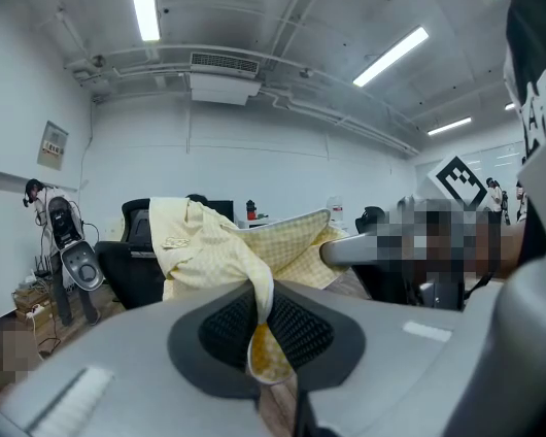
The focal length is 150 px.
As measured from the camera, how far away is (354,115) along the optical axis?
2.969m

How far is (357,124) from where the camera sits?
9.023ft

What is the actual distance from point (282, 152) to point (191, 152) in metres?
1.562

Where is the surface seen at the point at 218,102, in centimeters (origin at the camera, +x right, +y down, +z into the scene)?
(-85.7, -187.5, 202.3)

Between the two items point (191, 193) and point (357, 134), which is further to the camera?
point (357, 134)

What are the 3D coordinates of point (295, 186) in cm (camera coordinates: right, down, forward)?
(40.3, -58.0, 274.4)

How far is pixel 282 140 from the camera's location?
262.6 centimetres

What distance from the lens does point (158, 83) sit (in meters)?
1.565

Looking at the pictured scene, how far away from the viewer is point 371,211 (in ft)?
5.006

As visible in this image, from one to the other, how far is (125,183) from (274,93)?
269.2 cm

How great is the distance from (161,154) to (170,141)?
0.244 metres

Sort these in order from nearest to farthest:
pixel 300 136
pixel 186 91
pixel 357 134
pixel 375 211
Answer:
pixel 375 211 → pixel 186 91 → pixel 300 136 → pixel 357 134

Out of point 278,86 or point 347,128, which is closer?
point 278,86

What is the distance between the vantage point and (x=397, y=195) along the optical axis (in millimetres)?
4191

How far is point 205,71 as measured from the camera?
141.0 centimetres

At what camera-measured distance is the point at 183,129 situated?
1.983m

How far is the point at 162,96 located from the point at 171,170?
4.525 ft
